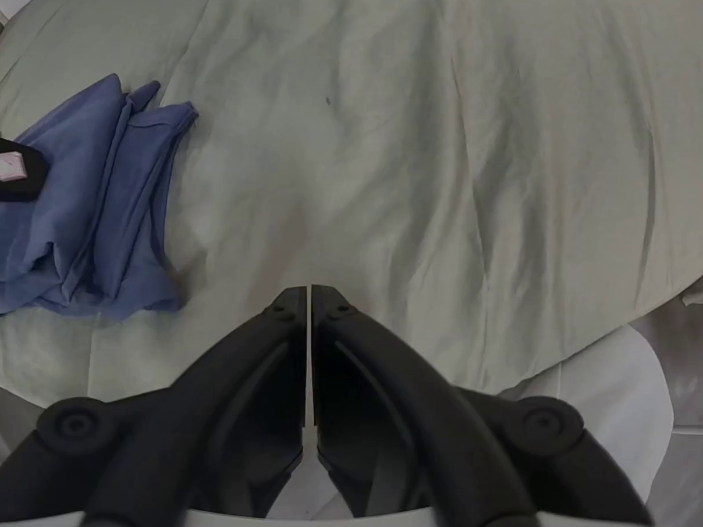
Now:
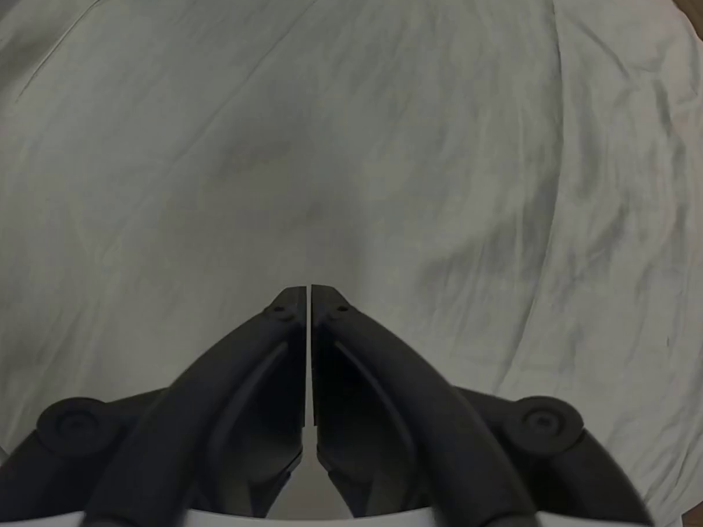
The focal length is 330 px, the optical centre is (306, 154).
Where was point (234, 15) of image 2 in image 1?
[50, 69]
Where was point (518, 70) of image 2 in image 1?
[185, 5]
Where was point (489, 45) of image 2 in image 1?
[172, 2]
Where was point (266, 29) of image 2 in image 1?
[62, 67]
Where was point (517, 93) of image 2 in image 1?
[178, 20]
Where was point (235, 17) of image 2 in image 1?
[51, 69]
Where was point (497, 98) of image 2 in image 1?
[163, 30]
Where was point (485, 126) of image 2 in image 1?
[150, 50]
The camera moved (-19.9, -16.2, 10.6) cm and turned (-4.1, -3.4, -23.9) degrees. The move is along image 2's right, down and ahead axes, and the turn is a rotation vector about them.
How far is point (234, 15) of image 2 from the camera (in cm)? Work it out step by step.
Match in image 1: (50, 69)
Lens distortion: too large to triangulate
Depth by eye ≈ 28.0 cm
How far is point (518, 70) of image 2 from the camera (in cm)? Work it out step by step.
Match in image 1: (185, 5)
Lens distortion: too large to triangulate
Depth by eye ≈ 22.0 cm
